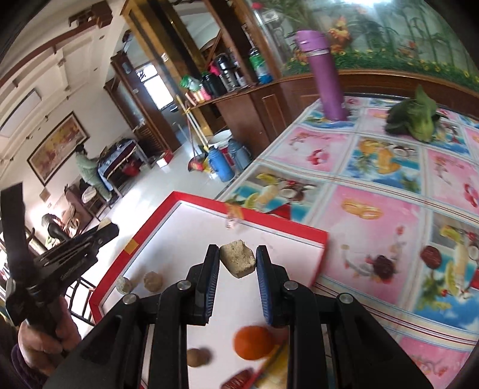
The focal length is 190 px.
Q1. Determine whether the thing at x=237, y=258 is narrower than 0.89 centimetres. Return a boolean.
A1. false

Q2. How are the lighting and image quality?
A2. The room is brightly lit and the picture is mostly clear, with a tilted, wide view.

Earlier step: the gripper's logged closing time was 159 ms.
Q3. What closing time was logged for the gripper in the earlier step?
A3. 159 ms

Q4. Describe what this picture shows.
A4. A black two-fingered gripper holds a small tan object above a white tray with a red rim, on a table with a colorful printed cloth in a room.

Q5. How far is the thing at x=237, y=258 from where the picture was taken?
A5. 11.7 centimetres

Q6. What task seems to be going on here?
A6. The gripper seems to be picking up or placing a small tan object at the tray.

